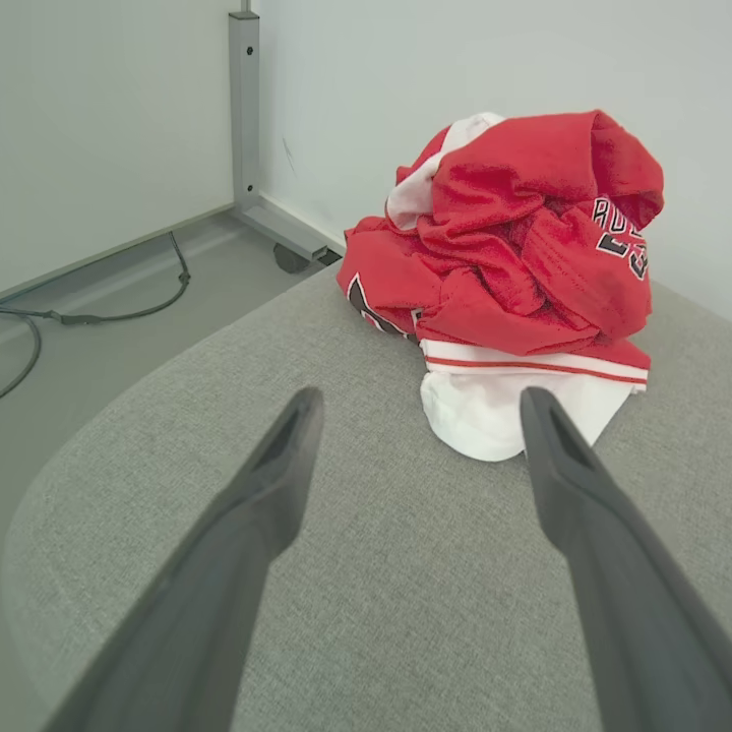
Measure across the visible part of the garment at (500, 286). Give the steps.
True size ≈ 18.8 cm
Endpoints: (500, 117), (500, 459)
Size in the image = 459 − 117 = 342 px
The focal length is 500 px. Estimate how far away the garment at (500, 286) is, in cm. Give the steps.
Distance from the camera = focal length × true size ÷ size in the image = 500 × 18.8 ÷ 342 = 27.5 cm
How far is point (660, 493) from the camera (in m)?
0.268
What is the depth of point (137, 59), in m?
0.595
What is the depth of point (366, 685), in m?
0.198
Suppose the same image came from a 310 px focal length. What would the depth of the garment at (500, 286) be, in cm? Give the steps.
Distance from the camera = focal length × true size ÷ size in the image = 310 × 18.8 ÷ 342 = 17.0 cm
